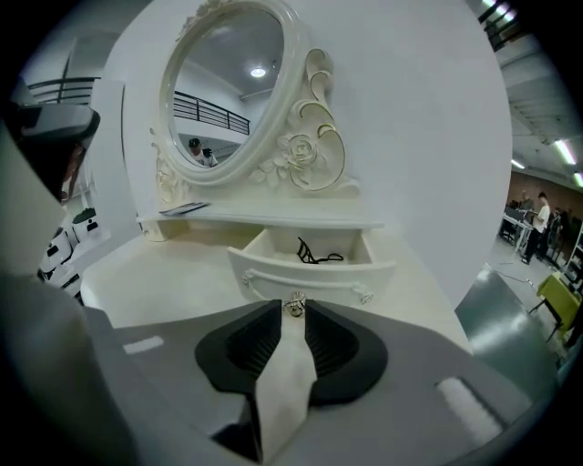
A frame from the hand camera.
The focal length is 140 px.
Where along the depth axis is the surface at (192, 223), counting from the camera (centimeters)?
Approx. 39.7 cm.
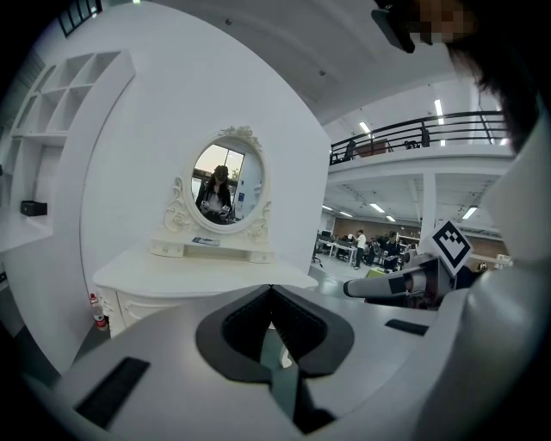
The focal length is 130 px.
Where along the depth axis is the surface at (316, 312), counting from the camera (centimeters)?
Approx. 6.2 cm.
